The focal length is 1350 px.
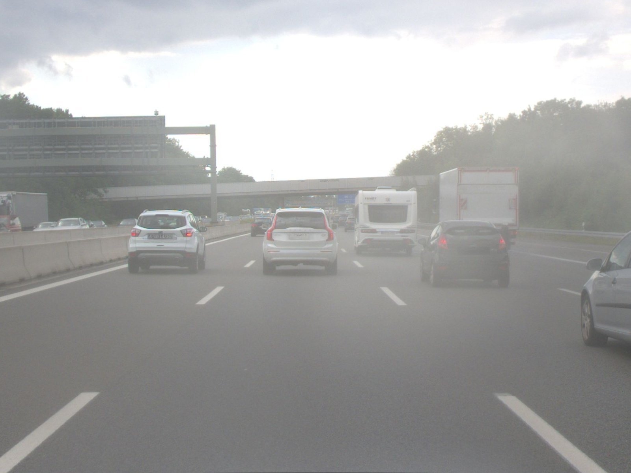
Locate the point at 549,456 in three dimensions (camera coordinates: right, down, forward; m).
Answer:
(1.49, 1.40, 8.63)

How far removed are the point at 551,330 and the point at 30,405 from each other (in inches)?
358

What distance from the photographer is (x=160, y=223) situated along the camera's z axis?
3357 centimetres

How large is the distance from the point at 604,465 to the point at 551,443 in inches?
36.2

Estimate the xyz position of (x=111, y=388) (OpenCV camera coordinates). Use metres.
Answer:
(-1.79, 1.32, 11.85)

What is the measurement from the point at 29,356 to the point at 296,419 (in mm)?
5092

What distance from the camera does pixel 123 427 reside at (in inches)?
383

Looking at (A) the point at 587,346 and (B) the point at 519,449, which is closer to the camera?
(B) the point at 519,449

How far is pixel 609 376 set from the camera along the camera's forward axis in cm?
1295

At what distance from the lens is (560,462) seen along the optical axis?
27.4 ft

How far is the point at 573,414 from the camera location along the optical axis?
1061cm

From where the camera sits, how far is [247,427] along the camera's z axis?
9587 mm

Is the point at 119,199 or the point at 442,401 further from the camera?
the point at 119,199

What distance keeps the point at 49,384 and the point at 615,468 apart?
5761mm

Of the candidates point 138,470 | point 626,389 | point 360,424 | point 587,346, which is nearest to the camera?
point 138,470

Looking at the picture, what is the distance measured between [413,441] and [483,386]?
3.07 m

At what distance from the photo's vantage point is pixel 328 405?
11.0 meters

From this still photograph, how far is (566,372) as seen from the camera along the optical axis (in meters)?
13.4

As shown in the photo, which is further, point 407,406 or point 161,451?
point 407,406

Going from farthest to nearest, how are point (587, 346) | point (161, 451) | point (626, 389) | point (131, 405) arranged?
1. point (587, 346)
2. point (626, 389)
3. point (131, 405)
4. point (161, 451)

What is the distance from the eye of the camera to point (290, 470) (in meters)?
8.21

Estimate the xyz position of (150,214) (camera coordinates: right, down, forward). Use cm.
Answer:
(-413, -55, 3383)

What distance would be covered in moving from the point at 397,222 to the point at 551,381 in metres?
38.4
